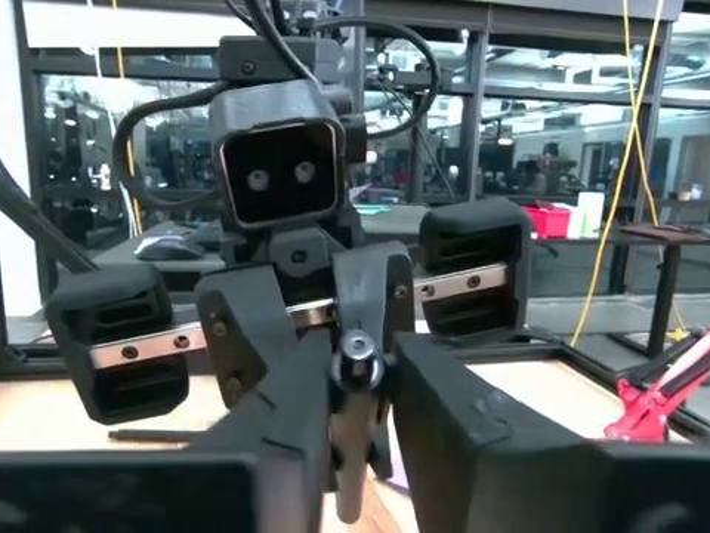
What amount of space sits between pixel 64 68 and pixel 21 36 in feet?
1.02

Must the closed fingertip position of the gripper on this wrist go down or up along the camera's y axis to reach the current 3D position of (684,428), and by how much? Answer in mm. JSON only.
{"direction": "down", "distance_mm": 146}

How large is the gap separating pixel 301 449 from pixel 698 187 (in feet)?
17.63

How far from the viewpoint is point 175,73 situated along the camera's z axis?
3.13 metres

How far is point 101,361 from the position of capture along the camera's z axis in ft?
0.58

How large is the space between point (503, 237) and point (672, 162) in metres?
5.01

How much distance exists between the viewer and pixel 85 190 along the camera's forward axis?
3185 mm

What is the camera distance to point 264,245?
7.86 inches

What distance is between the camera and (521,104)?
375.9cm

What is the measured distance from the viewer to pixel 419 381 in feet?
0.27

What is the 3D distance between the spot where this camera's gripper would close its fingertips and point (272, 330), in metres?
0.07

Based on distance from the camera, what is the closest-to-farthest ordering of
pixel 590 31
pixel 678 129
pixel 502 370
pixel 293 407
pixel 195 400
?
pixel 293 407 < pixel 195 400 < pixel 502 370 < pixel 590 31 < pixel 678 129

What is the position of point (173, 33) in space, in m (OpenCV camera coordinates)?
(-1.193, -1.532, 3.054)

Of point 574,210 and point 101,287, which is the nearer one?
point 101,287

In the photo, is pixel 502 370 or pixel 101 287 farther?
pixel 502 370

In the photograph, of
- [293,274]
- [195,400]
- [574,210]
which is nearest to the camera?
[293,274]

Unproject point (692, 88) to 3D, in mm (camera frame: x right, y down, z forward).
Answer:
(2799, -1484, 4202)

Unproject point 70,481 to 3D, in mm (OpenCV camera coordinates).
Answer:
(-21, 16, 33)

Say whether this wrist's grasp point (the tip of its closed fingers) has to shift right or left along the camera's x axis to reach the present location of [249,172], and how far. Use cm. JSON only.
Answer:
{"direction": "left", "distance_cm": 4.3}

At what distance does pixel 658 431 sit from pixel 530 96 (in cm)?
381.1

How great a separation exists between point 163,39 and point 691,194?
4519 millimetres

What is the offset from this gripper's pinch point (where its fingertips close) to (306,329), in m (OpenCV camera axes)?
(-0.020, 0.005, 0.072)

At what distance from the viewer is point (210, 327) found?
0.17 m

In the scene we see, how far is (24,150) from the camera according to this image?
298.4 cm

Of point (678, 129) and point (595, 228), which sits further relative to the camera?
point (678, 129)

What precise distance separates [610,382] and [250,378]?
1.847 feet

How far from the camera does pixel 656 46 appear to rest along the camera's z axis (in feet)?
12.33
